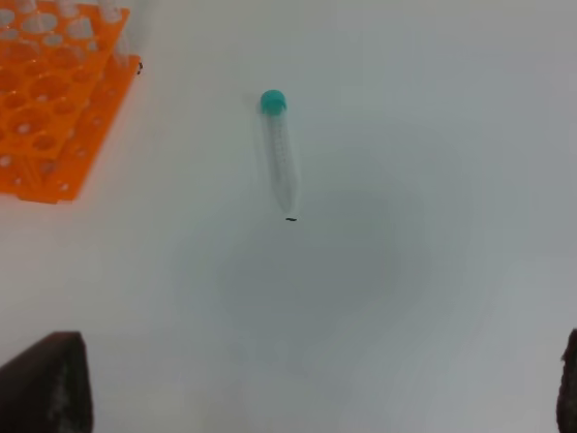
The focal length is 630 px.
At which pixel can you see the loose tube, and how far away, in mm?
[280, 157], 519 mm

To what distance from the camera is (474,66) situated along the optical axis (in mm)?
594

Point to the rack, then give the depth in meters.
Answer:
(34, 111), 0.471 meters

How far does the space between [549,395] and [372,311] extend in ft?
0.392

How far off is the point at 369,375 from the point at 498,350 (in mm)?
87

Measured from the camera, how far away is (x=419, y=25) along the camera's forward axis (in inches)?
25.07

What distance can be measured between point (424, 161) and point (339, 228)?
3.99 inches

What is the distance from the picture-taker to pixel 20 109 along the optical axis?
46.9 centimetres

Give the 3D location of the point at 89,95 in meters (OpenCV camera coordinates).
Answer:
(-0.150, -0.091, 0.482)

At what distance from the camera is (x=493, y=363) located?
401 millimetres

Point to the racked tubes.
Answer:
[109,5]

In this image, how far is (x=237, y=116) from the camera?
55.0 centimetres

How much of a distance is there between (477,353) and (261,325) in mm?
142

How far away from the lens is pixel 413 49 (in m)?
0.611

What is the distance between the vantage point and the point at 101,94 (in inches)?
20.77

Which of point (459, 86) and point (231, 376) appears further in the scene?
point (459, 86)

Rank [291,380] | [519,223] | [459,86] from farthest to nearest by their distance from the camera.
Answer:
[459,86], [519,223], [291,380]

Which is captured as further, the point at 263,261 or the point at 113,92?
the point at 113,92

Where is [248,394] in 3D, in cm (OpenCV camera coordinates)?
(-2.4, 10.9, 39.0)

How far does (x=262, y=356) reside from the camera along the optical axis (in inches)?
15.97
